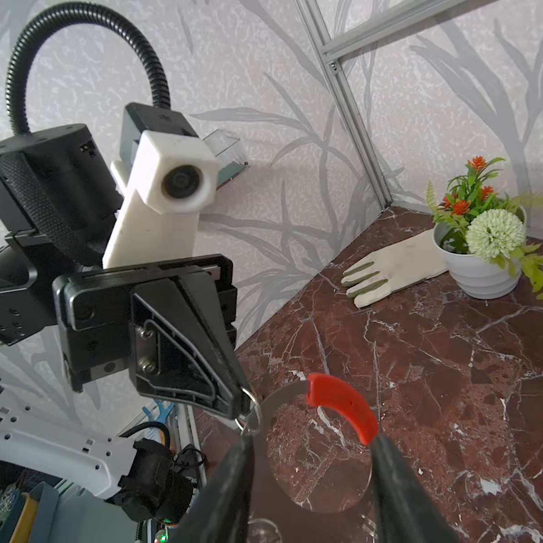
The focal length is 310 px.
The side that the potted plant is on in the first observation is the right.
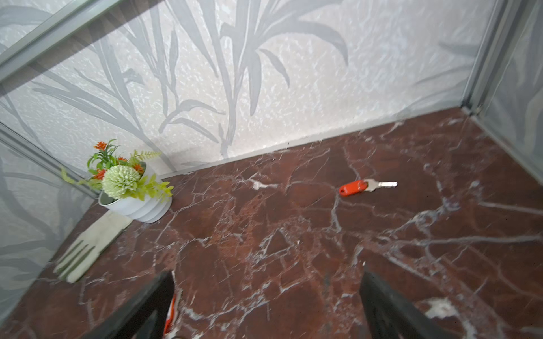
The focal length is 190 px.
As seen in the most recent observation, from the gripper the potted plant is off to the left.
